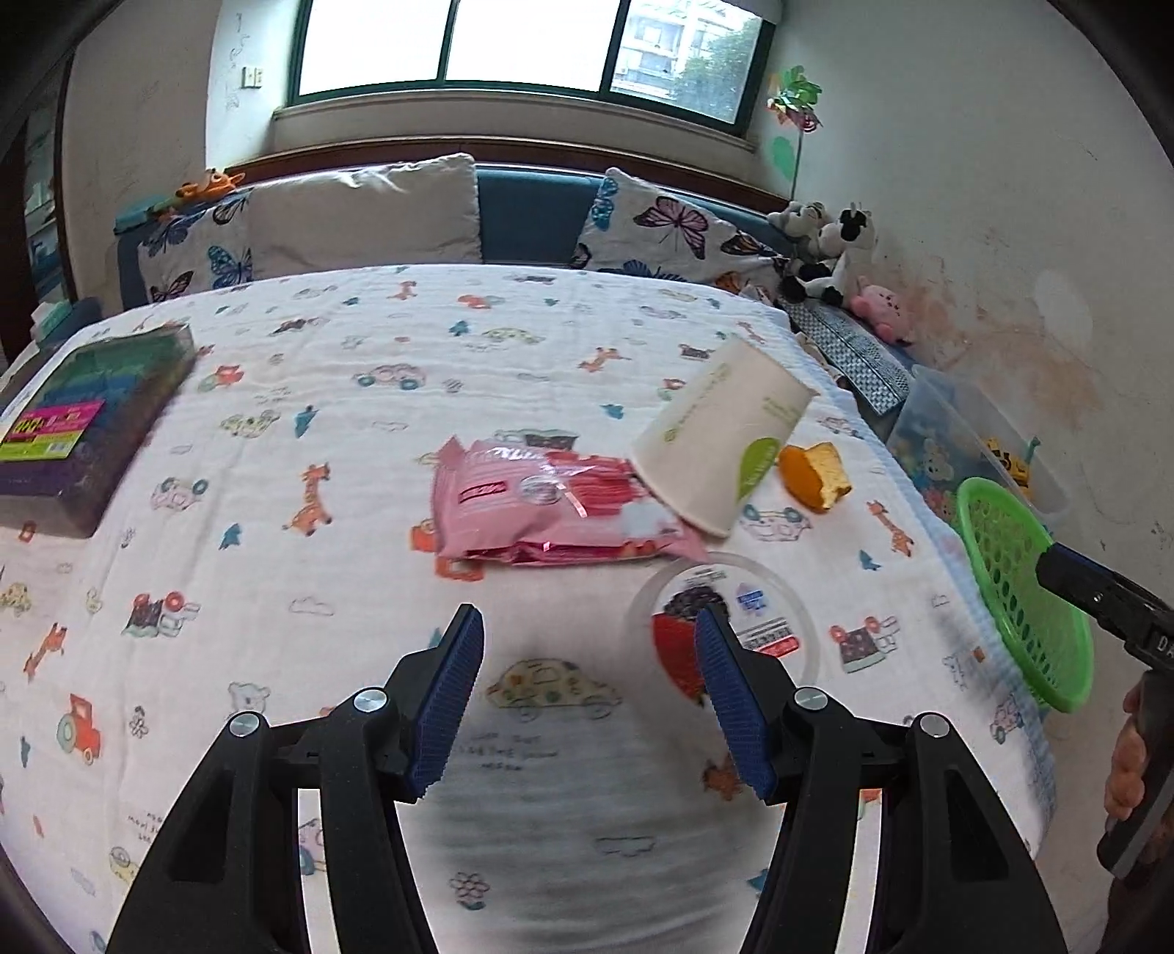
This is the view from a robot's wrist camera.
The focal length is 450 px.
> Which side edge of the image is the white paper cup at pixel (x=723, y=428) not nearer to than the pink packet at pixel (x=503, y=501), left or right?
left
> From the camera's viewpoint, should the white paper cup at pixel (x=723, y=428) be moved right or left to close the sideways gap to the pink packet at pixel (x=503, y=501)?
left
